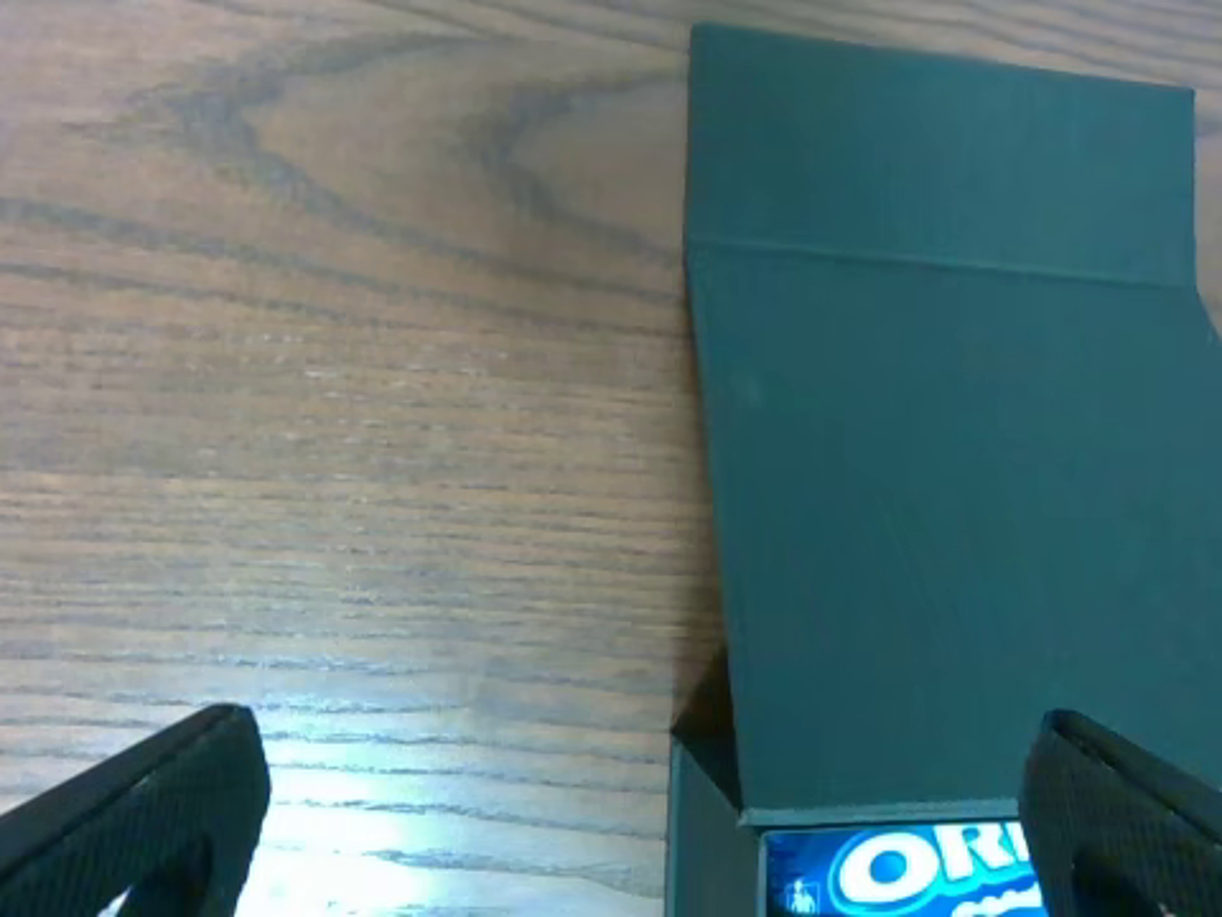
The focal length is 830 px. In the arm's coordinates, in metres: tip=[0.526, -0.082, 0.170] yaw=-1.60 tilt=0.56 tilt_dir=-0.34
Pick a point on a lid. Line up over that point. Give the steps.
Lid: at (1014, 536)
Where the gripper would land: (527, 604)
Gap right in the image ≈ 0.138 m
Gap up in the image ≈ 0.024 m
Image right, in the arm's axes = (cos(yaw), sin(yaw)) = (cos(-1.60), sin(-1.60)) = (-0.029, -1.000)
Image up, in the arm's axes = (-sin(yaw), cos(yaw)) = (1.000, -0.029)
Move = gap right · image right + gap up · image up = 0.138 · (-0.029, -1.000) + 0.024 · (1.000, -0.029) = (0.020, -0.139) m
Target = tip + move = (0.526, -0.082) + (0.020, -0.139) = (0.546, -0.221) m
Length of the move = √(0.020² + (-0.139)²) = 0.140 m
Lined up to begin with (within 0.02 m)? 0.140 ≥ 0.02, so no
